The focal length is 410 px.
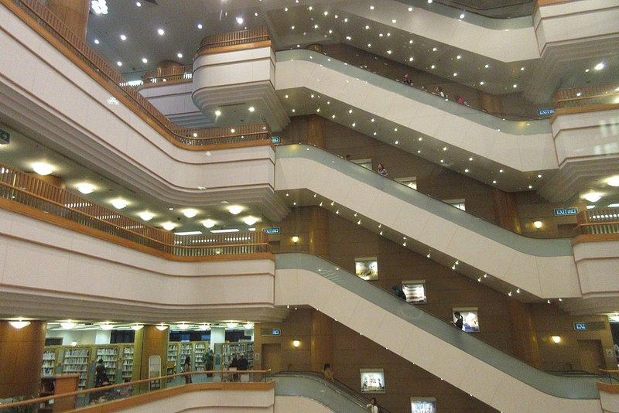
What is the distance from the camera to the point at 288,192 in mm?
15594

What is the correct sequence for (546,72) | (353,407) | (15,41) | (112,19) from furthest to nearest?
1. (112,19)
2. (546,72)
3. (353,407)
4. (15,41)

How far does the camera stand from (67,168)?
472 inches

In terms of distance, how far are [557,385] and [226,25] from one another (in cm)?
1816

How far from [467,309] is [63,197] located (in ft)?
44.1

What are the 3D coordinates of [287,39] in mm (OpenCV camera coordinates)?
(-1003, -7617, 18781)

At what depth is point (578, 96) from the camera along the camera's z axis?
12875 millimetres

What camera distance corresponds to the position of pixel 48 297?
894 centimetres

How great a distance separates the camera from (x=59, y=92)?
9578mm

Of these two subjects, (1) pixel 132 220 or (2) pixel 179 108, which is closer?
(1) pixel 132 220

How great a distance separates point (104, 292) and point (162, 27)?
12993 mm

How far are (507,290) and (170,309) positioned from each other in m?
11.3

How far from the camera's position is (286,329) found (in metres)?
16.1

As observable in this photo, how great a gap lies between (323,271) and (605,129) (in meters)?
9.57

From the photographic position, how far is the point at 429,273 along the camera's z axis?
15.8 meters

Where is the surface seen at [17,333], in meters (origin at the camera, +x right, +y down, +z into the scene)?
(-7.68, 3.35, 10.86)

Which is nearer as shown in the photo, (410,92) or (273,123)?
(410,92)

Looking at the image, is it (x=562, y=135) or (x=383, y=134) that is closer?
(x=562, y=135)

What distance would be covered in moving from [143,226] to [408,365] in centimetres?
1040

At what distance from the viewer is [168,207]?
15.7 m

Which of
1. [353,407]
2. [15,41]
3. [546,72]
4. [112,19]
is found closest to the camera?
[15,41]

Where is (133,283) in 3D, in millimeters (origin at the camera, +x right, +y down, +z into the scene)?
(-5007, 2190, 11750)

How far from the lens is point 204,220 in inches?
699
